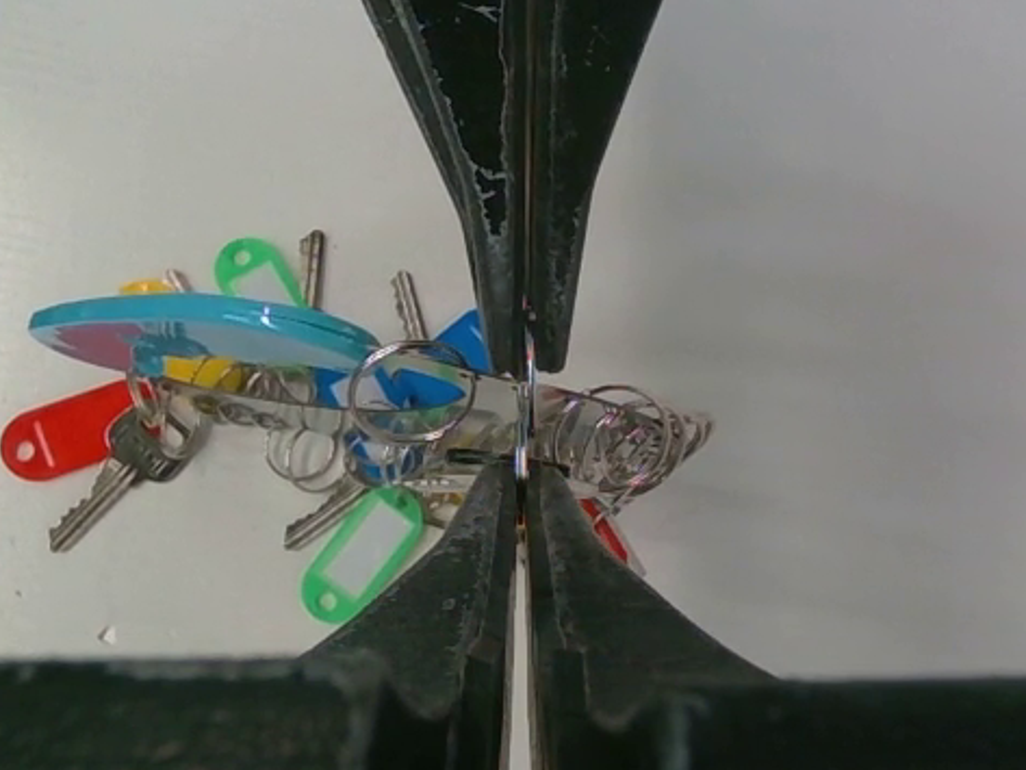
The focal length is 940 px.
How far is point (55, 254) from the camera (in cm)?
29.8
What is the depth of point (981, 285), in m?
0.392
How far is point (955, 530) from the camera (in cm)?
36.5
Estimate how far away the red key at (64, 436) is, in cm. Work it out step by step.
Actual span ≈ 3.3 cm
Edges: (2, 457), (111, 421)
Apparent span = sqrt((111 - 2)^2 + (457 - 421)^2) = 115 px
Depth = focal length * actual span / apparent span = 940 * 3.3 / 115 = 27.0 cm
